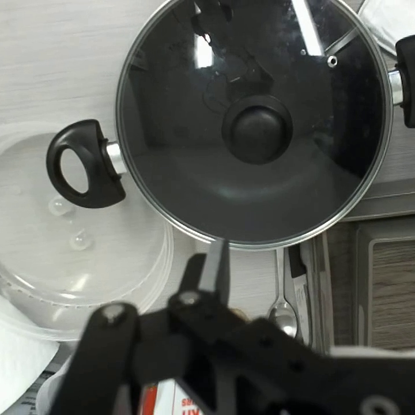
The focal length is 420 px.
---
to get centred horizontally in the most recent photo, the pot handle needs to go right.
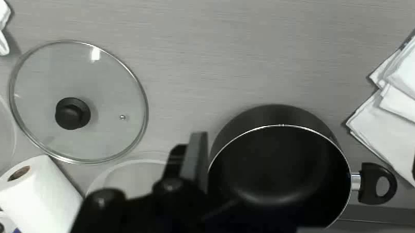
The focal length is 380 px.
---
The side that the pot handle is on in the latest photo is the right.
